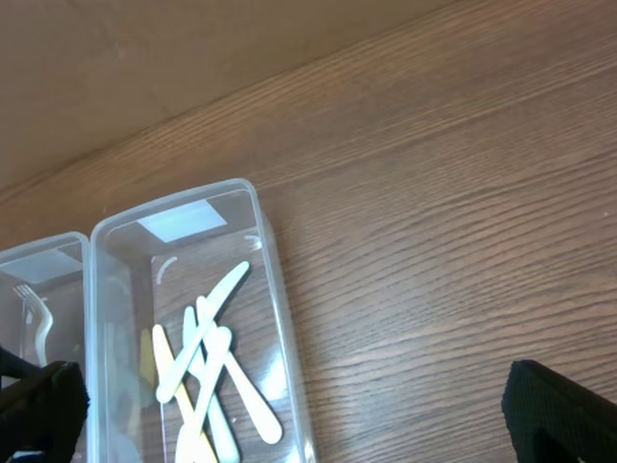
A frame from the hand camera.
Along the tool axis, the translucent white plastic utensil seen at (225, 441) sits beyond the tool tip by nine inches.
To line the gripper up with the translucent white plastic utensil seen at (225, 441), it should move three inches left and twelve inches down.
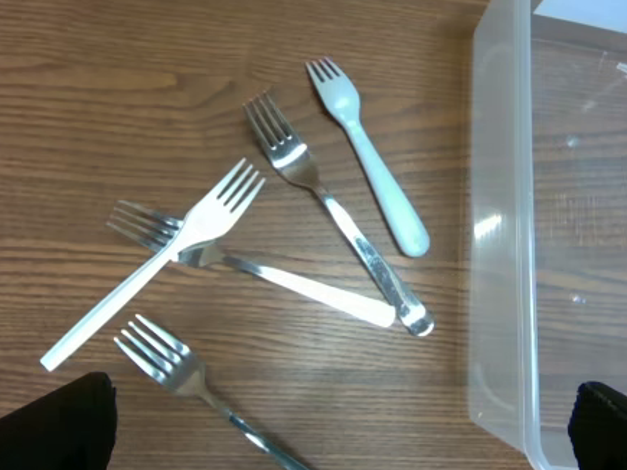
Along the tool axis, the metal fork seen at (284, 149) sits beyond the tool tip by nine inches.
